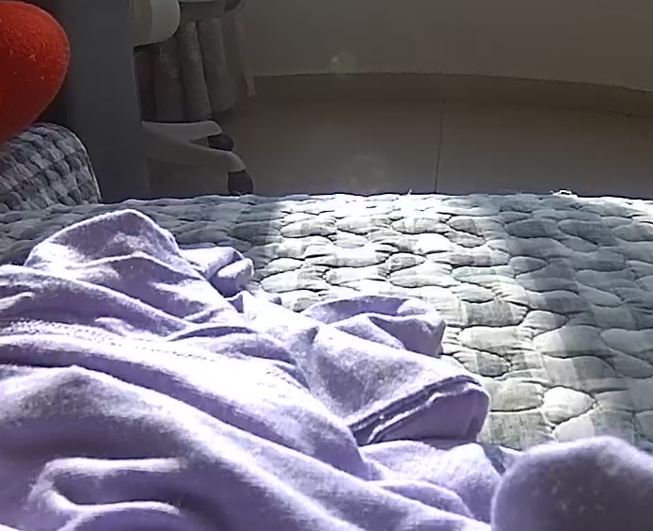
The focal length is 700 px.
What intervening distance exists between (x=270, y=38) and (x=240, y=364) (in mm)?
2150

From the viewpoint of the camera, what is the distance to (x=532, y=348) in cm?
22.1

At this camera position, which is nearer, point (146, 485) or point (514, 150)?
point (146, 485)

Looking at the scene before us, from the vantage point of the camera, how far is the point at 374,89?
7.009 ft

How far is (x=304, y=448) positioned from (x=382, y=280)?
15.2 cm

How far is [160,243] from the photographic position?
192 mm

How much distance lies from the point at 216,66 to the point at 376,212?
5.717 ft

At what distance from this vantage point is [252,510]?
10.1cm

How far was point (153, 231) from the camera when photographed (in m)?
0.193

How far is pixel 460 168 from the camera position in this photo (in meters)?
1.569

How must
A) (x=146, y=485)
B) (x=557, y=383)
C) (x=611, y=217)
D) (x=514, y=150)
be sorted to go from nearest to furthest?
(x=146, y=485) < (x=557, y=383) < (x=611, y=217) < (x=514, y=150)

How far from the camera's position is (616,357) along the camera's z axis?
21.5 cm

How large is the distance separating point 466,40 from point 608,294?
1.959m

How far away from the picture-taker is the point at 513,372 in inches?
8.26

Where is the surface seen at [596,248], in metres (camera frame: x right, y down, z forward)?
(0.116, -0.010, 0.289)

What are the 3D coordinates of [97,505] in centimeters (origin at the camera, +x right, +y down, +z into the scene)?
(-3.8, 3.7, 10.4)

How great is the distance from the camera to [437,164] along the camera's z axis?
159.0 centimetres

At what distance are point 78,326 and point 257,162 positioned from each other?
1547 mm

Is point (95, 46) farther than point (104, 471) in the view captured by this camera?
Yes

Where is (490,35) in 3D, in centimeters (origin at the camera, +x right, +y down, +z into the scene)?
(47.7, -72.2, 203.2)

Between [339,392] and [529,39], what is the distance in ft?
6.832

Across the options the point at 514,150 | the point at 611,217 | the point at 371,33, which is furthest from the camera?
the point at 371,33

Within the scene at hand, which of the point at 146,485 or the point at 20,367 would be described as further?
the point at 20,367
